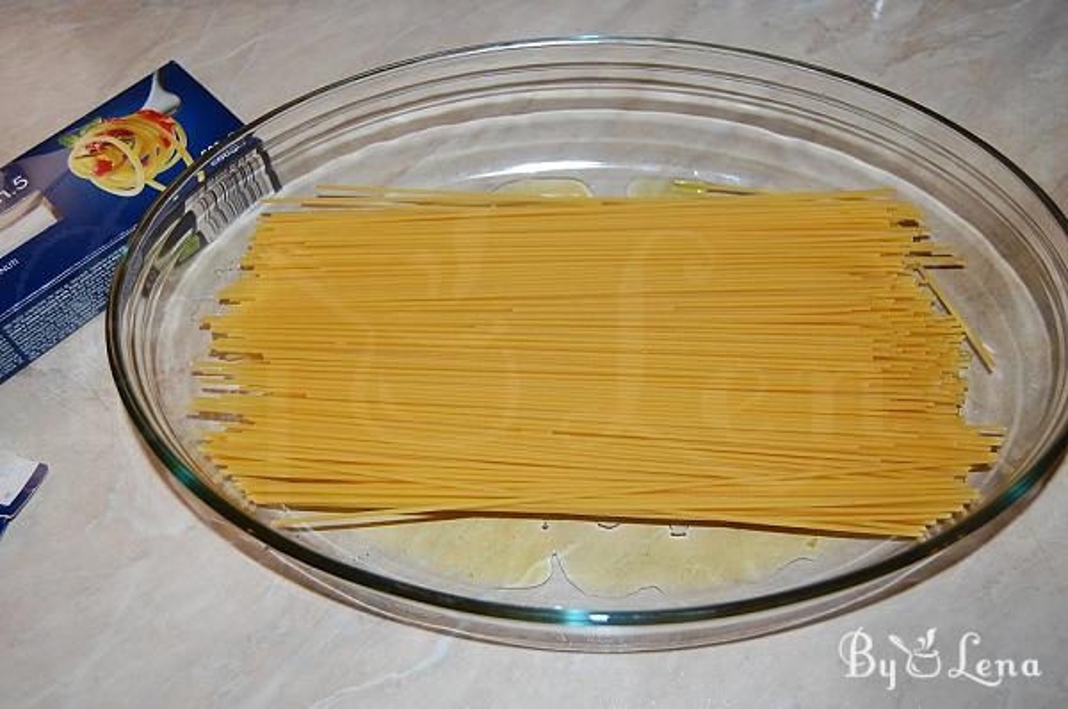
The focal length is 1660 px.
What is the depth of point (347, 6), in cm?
71.5
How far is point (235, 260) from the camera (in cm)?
62.3
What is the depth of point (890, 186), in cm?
63.2
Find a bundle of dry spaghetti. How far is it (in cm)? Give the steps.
Position in the image: (593, 364)
Edges: (202, 364), (985, 357)
Apparent size = √((985 − 202)² + (364 − 357)²) = 783 px
Actual size ≈ 27.0 cm
Depth = focal length × actual size ÷ apparent size = 1660 × 27.0 ÷ 783 = 57.2 cm
